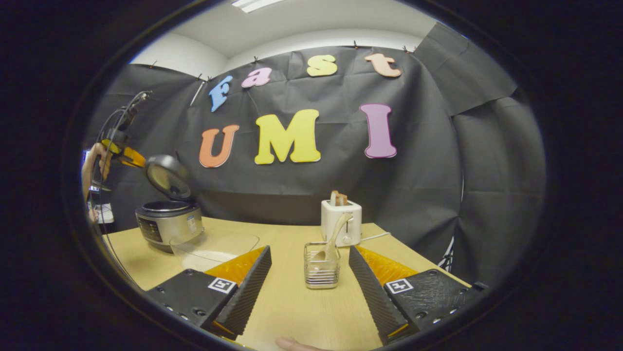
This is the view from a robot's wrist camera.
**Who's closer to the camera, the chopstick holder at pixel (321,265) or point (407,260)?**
the chopstick holder at pixel (321,265)

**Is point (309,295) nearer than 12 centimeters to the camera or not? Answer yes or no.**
no

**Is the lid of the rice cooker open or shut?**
The rice cooker's lid is open.

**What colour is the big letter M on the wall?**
The big letter M is yellow.

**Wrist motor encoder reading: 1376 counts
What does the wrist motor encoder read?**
1376 counts

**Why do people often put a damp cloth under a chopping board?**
It stops the board from sliding around while they cut.

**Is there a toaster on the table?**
Yes, there is.

